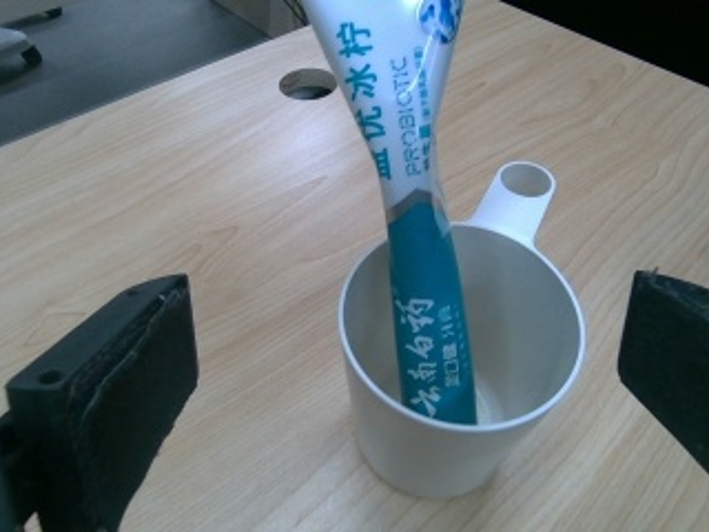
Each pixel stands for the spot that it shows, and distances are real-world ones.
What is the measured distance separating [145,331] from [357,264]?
9.2cm

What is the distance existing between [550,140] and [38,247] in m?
0.35

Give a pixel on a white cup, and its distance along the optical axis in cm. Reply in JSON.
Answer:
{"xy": [428, 459], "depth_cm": 15.6}

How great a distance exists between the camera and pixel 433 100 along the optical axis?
0.12m

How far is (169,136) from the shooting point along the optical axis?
0.37 m

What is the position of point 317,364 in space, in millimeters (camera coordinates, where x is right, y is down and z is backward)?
(-19, 50, -245)

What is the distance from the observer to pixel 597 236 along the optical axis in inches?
11.63

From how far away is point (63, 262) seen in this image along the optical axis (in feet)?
0.95

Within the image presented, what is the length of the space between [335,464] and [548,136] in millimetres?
280

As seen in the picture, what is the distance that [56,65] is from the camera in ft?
5.23

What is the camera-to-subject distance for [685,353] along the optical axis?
3.00 inches

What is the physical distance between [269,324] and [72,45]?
1.88 m

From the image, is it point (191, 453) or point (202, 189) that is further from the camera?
point (202, 189)

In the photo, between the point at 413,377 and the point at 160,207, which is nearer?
the point at 413,377

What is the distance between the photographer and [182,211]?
1.034 feet

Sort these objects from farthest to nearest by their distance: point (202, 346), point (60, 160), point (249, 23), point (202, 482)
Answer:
point (249, 23) > point (60, 160) > point (202, 346) > point (202, 482)

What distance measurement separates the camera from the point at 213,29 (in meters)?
1.73

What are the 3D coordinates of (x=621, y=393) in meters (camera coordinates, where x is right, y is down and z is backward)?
(0.130, 0.062, -0.232)
